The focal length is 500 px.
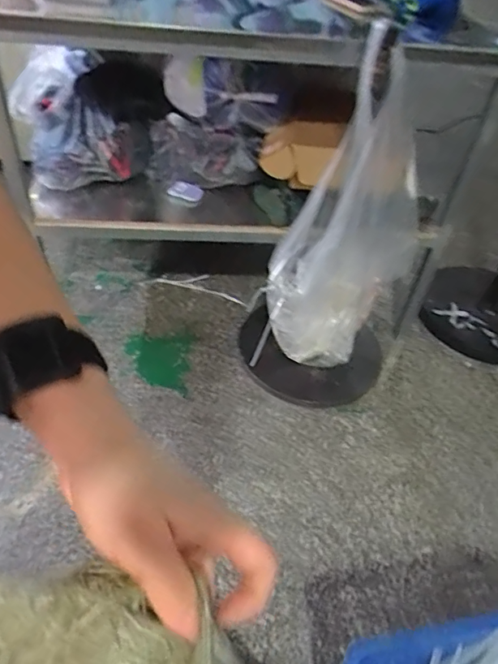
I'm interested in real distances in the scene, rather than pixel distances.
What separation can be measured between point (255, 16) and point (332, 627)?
4.551 ft

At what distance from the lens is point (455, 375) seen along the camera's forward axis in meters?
1.34

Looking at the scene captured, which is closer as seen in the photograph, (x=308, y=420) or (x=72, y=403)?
(x=72, y=403)

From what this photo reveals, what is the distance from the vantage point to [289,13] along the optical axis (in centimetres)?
137.8

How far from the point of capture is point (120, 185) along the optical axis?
4.079ft

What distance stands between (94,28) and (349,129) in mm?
528

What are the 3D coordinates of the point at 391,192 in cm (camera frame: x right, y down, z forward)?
(31.3, -30.6, 109.5)

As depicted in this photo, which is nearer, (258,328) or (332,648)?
(332,648)

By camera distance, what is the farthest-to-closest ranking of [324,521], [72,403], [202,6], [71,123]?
[202,6], [71,123], [324,521], [72,403]

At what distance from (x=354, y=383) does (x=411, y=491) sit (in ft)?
1.08

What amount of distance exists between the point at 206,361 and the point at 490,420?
738 millimetres

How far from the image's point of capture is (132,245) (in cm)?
173.8

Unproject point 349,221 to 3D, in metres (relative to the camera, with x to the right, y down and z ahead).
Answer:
(0.229, -0.252, 1.130)

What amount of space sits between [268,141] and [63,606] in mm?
1111

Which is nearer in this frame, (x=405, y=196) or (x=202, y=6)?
(x=405, y=196)

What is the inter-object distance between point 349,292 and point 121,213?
593 millimetres

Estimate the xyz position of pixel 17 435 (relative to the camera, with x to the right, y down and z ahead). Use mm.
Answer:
(-508, 227, 1092)

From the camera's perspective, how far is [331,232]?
1107mm

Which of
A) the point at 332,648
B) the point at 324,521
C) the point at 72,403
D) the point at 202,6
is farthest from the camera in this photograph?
the point at 202,6

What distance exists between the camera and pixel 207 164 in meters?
1.20

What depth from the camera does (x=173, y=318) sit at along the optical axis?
57.68 inches

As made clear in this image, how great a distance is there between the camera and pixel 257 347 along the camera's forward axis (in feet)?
3.77

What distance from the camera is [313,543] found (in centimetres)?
99.7
